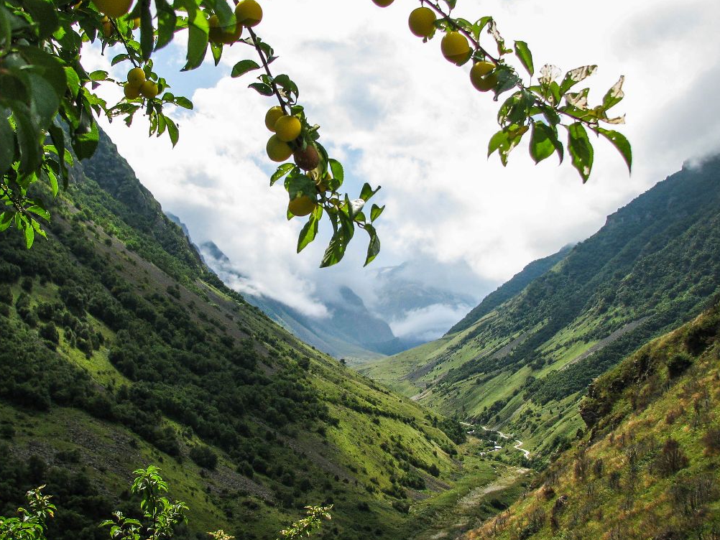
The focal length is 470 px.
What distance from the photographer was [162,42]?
1.00m

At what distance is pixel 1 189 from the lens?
345cm

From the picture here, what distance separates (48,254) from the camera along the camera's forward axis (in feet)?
234

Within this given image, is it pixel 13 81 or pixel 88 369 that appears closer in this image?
pixel 13 81

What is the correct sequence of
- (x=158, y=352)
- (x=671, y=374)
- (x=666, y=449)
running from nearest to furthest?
(x=666, y=449), (x=671, y=374), (x=158, y=352)

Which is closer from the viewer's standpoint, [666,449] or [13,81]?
[13,81]

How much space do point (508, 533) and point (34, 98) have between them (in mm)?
24913

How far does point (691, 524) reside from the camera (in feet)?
40.8

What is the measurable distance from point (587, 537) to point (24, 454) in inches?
1524

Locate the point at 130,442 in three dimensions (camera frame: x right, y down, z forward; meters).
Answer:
(-23.25, 17.38, 46.21)

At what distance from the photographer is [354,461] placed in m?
70.9

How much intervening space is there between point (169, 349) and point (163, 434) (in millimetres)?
28464

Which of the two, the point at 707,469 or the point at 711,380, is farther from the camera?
the point at 711,380

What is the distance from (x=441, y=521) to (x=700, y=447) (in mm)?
47912

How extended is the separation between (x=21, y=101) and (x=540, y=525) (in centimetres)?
2265

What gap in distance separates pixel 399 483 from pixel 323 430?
45.9 ft

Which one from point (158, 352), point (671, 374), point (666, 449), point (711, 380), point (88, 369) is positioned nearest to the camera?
point (666, 449)

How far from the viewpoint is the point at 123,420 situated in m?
50.3

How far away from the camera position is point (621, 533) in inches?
555

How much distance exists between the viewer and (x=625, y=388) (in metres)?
33.8

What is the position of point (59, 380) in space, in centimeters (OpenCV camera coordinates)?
(-3192, 1164, 4795)

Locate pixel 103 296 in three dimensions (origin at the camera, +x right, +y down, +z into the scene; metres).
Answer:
(-42.62, 4.42, 75.24)

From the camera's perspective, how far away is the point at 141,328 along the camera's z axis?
76990 mm
